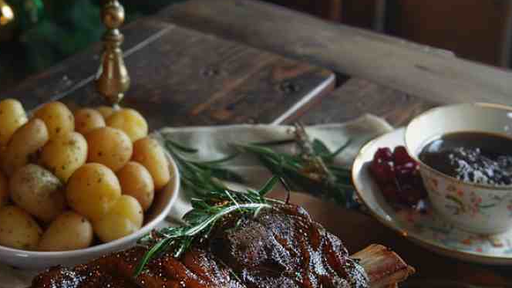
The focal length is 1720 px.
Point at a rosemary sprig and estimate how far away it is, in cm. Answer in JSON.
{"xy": [205, 221], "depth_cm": 117.4}
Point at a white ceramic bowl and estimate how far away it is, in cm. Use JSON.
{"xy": [58, 256], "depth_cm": 129.2}
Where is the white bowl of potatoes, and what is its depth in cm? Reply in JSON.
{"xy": [54, 184], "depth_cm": 131.8}
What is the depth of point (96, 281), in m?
1.141
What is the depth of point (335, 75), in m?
1.690
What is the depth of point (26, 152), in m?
1.336
